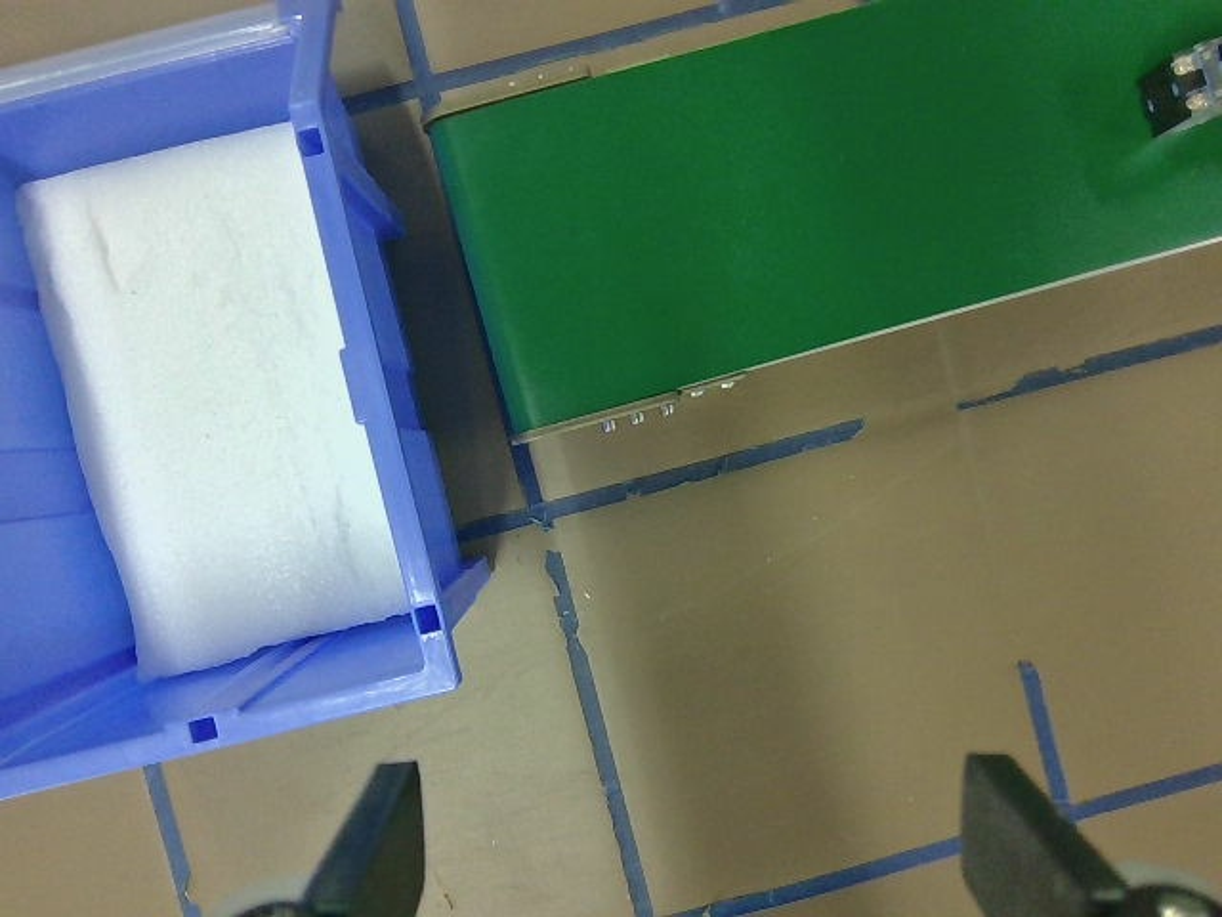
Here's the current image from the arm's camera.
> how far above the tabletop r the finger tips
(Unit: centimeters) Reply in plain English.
The tool tip's height over the tabletop is 32.7 centimetres.
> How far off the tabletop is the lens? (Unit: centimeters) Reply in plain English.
The camera is 48.6 centimetres above the tabletop.
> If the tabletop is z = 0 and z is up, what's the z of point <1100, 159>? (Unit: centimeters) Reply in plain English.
Point <1100, 159> is 6.9 centimetres above the tabletop.
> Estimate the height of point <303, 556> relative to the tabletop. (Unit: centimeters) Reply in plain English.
Measured up from the tabletop, point <303, 556> is at 3.0 centimetres.
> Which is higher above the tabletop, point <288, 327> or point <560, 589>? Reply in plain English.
Of point <288, 327> and point <560, 589>, point <288, 327> is higher.
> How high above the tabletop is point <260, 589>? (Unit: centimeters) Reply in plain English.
Measured up from the tabletop, point <260, 589> is at 3.1 centimetres.
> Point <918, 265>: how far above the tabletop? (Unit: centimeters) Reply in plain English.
Point <918, 265> is 6.9 centimetres above the tabletop.
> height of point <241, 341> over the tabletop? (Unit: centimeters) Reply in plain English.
Measured up from the tabletop, point <241, 341> is at 2.9 centimetres.
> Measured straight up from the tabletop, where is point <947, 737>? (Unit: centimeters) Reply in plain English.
Measured up from the tabletop, point <947, 737> is at 0.0 centimetres.
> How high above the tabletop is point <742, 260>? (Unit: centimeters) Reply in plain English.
Relative to the tabletop, the height of point <742, 260> is 6.9 centimetres.
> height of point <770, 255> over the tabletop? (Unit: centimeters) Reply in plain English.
Relative to the tabletop, the height of point <770, 255> is 6.9 centimetres.
